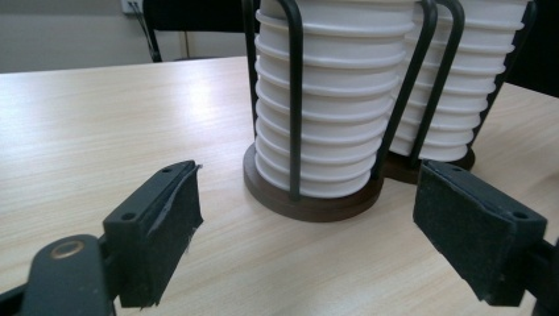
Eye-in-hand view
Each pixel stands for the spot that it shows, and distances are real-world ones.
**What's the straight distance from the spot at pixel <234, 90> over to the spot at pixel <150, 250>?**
33.1 cm

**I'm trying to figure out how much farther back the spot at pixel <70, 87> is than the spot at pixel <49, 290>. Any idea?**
30.0 cm

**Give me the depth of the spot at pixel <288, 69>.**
14.8 cm

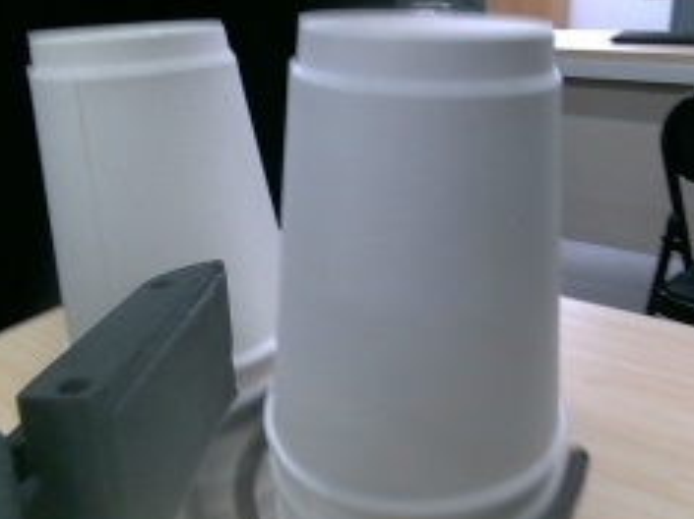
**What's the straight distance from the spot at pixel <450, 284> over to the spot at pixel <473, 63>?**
4.5 cm

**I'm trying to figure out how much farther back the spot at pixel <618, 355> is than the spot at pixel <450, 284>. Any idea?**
32.1 cm

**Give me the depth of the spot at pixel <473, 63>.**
11.9 cm

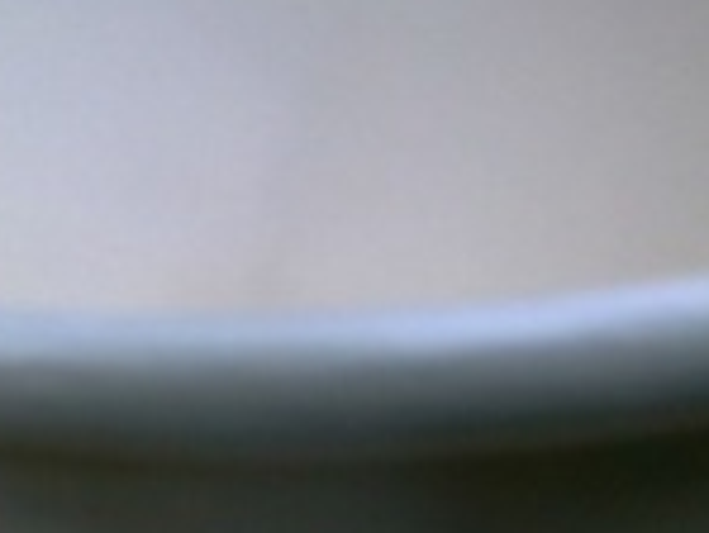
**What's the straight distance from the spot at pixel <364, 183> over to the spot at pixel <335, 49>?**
1.3 cm

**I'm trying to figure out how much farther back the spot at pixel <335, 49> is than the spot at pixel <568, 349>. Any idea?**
6.3 cm

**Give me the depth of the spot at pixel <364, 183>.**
10.3 cm

